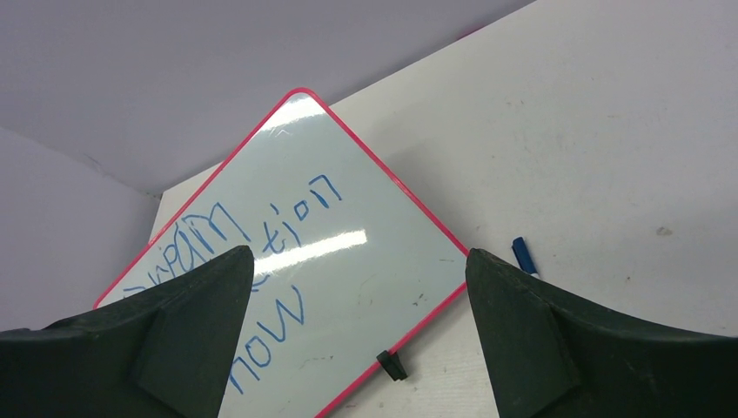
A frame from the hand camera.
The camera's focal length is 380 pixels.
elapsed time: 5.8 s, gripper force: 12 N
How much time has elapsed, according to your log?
5.8 s

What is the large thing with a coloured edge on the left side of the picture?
It is a small whiteboard with a pink border and blue handwriting on it.

What's the horizontal offset of the marker @ column 522, row 255 from the tool tip in this view? Use meters. Reply in plain English.
Something like 0.163 m to the right.

Relative to the gripper, how far over to the left or right is the whiteboard @ column 383, row 279? Use meters. Reply in plain English.
Looks like 0.021 m to the right.

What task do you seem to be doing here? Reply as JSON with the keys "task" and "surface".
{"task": "writing on or handling a whiteboard", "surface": "whiteboard"}

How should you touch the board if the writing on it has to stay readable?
By its edges, without rubbing the surface.

